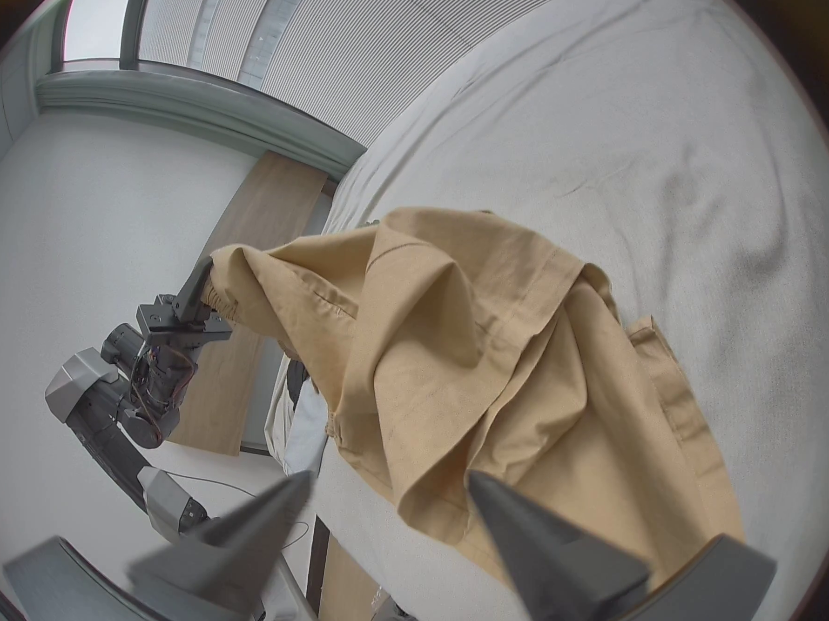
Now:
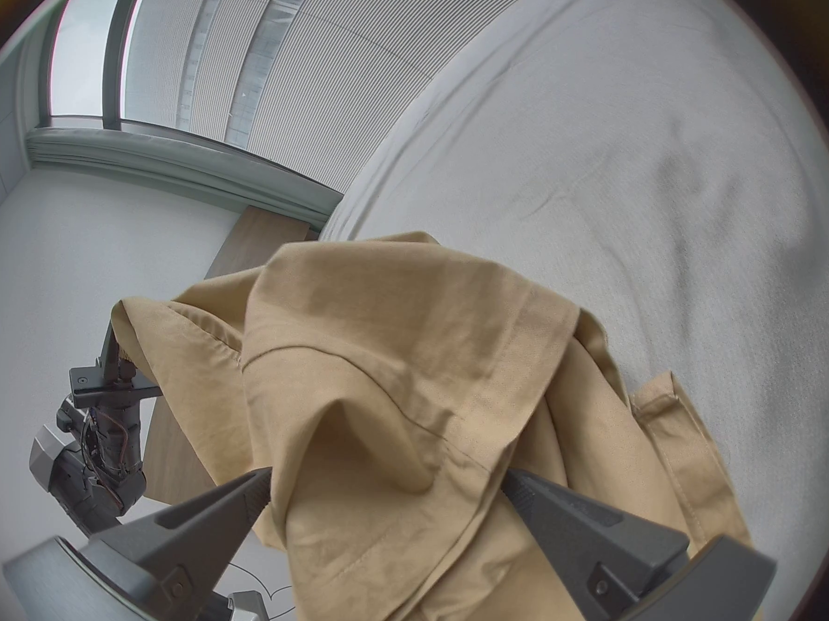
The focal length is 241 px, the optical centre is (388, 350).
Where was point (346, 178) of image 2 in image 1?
[369, 130]
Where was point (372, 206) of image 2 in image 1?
[405, 163]
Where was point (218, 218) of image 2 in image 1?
[235, 162]
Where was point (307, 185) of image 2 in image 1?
[330, 135]
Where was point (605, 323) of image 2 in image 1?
[611, 279]
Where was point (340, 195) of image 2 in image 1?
[362, 147]
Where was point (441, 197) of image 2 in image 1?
[484, 166]
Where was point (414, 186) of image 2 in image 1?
[455, 151]
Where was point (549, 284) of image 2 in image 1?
[573, 249]
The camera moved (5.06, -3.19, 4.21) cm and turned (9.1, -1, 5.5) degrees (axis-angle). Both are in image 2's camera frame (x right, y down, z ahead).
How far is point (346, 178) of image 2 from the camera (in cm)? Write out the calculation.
Match in image 1: (369, 130)
Lens distortion: too large to triangulate
Estimated depth ~ 111.2 cm
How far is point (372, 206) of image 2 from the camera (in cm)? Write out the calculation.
Match in image 1: (405, 163)
Lens distortion: too large to triangulate
Estimated depth ~ 53.3 cm
